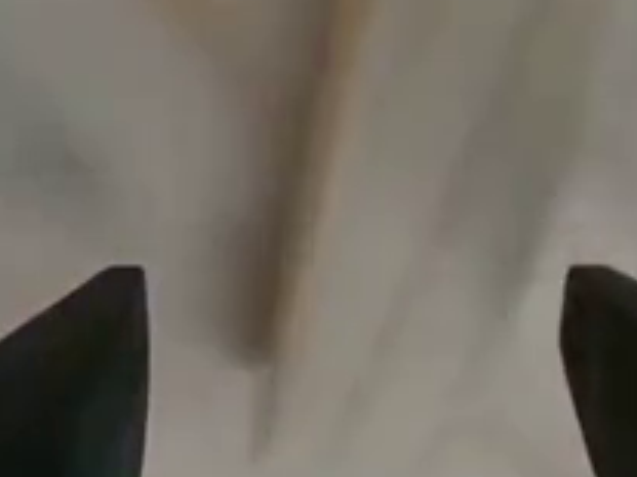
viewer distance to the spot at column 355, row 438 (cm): 15.0
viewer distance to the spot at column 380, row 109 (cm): 10.8
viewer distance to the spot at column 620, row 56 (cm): 10.5
